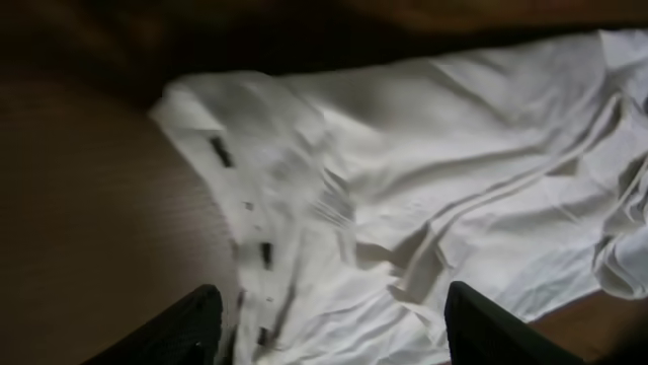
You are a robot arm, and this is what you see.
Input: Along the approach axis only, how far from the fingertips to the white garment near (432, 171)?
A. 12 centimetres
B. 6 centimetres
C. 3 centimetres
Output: B. 6 centimetres
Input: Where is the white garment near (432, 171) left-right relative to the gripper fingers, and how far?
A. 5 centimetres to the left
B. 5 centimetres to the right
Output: B. 5 centimetres to the right
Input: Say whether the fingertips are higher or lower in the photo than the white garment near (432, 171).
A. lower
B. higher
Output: A. lower
